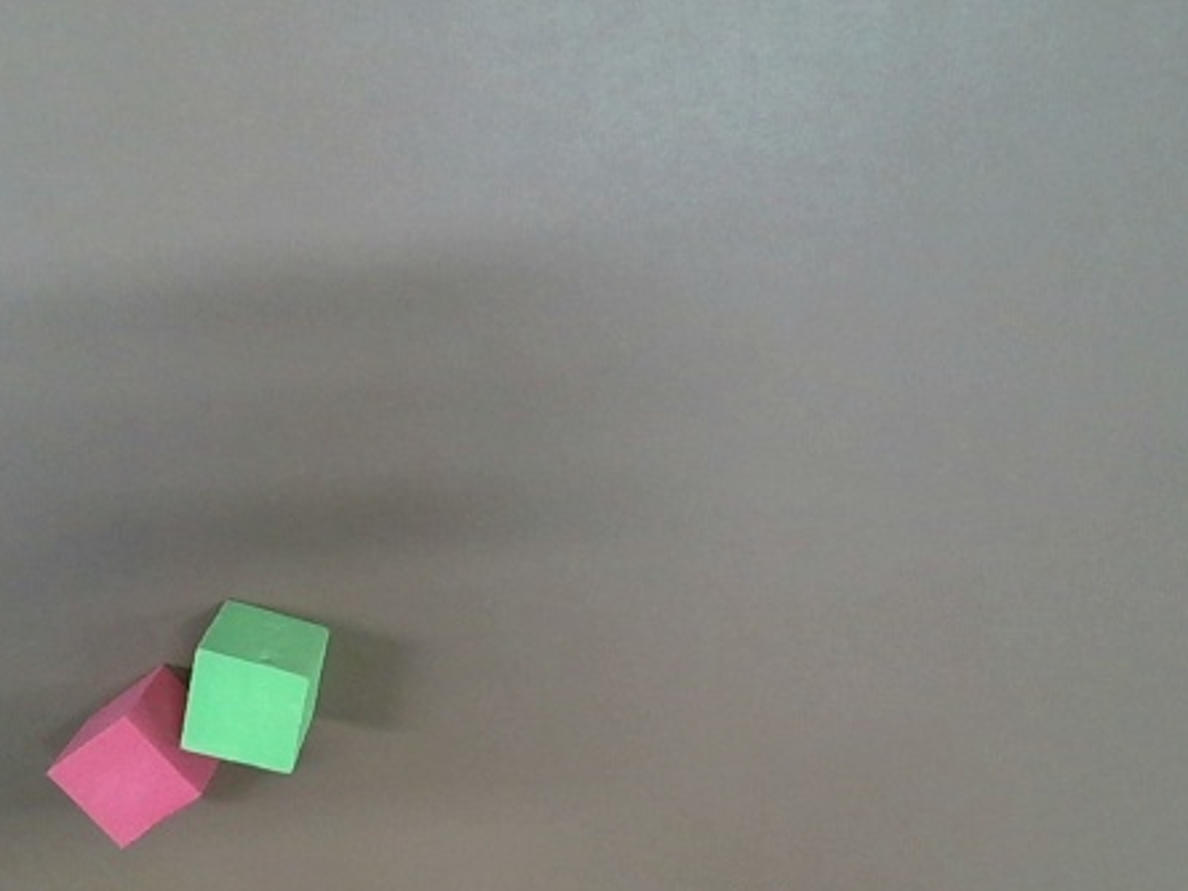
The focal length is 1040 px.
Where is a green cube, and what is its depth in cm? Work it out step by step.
Pixel: (260, 657)
Endpoints: (236, 762), (270, 611)
Size in pixels = sqrt((270 - 236)^2 + (762 - 611)^2) = 155 px
Actual size: about 8.2 cm
Distance from the camera = focal length * actual size / size in pixels = 1040 * 8.2 / 155 = 55.0 cm
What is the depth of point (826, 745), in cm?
58.9
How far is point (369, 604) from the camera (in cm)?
56.8
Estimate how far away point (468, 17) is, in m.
0.47
